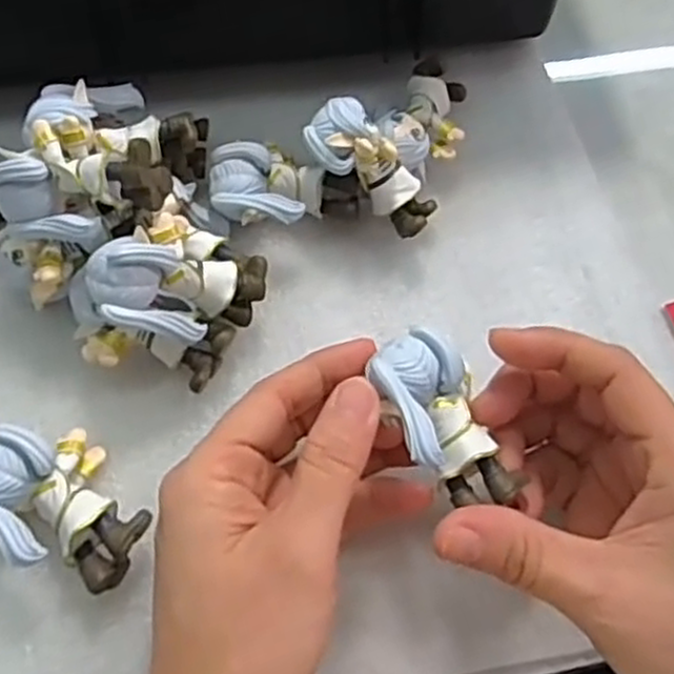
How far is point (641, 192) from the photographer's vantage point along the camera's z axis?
35.0cm

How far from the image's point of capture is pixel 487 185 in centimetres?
34.7

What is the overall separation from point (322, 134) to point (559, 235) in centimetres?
11.5

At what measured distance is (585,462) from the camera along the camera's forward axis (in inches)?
11.22

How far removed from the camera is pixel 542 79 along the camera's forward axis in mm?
370

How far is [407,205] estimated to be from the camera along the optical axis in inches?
12.92

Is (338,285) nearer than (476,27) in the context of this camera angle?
Yes

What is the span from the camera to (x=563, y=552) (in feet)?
0.81

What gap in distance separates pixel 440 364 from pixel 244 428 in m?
0.07

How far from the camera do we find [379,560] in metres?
0.29

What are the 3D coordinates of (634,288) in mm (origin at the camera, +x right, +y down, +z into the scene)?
(127, -22, 332)

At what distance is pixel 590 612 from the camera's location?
24.1cm

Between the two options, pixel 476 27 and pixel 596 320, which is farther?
pixel 476 27

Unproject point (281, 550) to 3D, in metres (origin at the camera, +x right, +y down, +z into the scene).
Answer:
(-0.014, 0.056, 0.233)

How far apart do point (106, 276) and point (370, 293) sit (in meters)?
0.11

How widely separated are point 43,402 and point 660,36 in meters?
0.34

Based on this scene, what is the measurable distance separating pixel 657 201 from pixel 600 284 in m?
0.05

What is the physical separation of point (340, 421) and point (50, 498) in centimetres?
10.3

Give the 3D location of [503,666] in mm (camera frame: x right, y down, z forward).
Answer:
(56, 106, 286)

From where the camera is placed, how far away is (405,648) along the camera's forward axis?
11.31 inches
